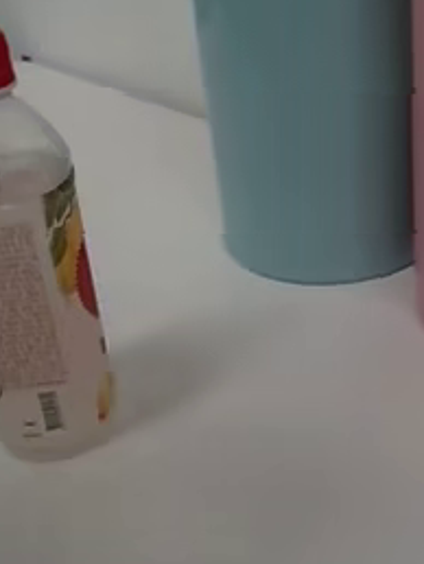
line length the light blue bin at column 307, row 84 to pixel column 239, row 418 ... 18.8cm
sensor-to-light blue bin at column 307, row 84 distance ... 47.9cm
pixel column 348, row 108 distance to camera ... 48.7cm
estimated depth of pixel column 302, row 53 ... 47.0cm
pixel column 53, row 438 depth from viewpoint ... 42.5cm
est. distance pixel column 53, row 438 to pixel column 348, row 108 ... 24.2cm
